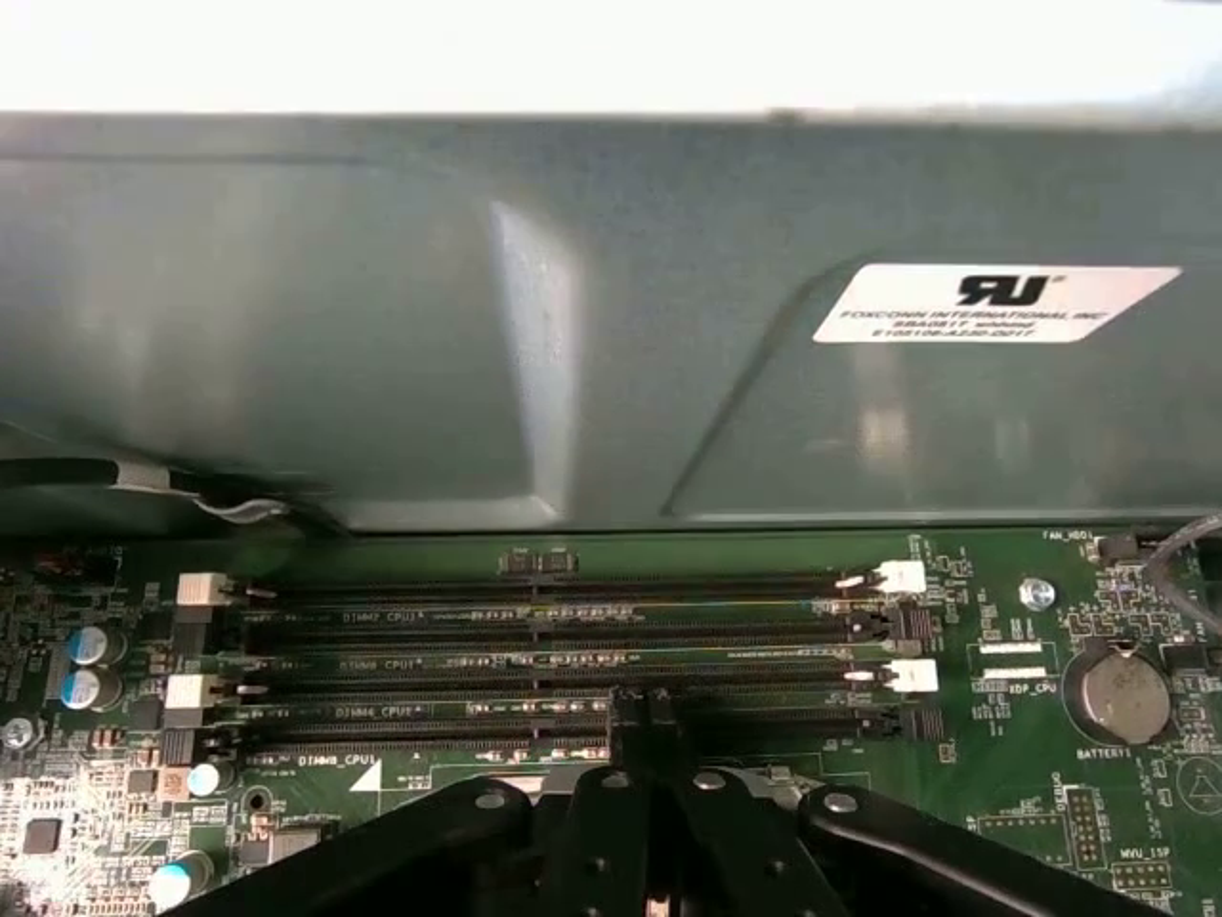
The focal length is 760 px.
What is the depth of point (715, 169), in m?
0.056
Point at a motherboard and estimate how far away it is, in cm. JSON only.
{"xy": [222, 705], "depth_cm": 15.6}
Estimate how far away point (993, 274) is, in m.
0.070
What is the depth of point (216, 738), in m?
0.153
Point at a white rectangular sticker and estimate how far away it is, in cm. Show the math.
Location: (1007, 304)
Edges: (835, 303), (1138, 301)
Size in the image = √((1138 − 835)² + (303 − 301)²) = 303 px
Physical size ≈ 3.1 cm
Distance from the camera = focal length × physical size ÷ size in the image = 760 × 3.1 ÷ 303 = 7.8 cm
